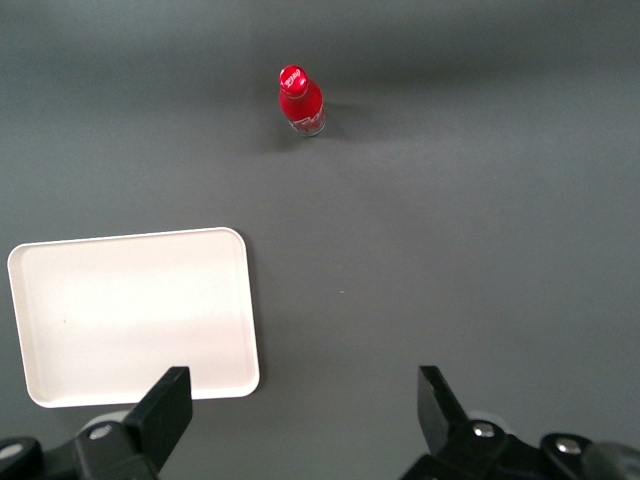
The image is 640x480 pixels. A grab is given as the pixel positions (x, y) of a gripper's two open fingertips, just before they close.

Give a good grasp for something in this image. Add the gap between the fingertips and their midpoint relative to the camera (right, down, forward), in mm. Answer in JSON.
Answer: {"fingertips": [[275, 114], [320, 70]], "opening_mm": 68, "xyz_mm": [-29, -163, 422]}

